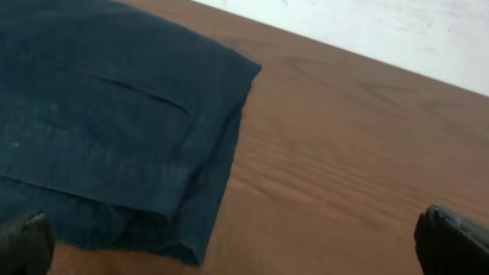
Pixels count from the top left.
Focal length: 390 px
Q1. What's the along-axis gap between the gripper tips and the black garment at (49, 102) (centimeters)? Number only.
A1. 16.9

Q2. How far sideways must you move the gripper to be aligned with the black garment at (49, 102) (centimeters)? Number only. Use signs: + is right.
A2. -13.1

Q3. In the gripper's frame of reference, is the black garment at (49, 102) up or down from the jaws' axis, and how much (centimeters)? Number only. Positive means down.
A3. 5.4

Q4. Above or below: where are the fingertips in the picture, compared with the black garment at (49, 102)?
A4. below

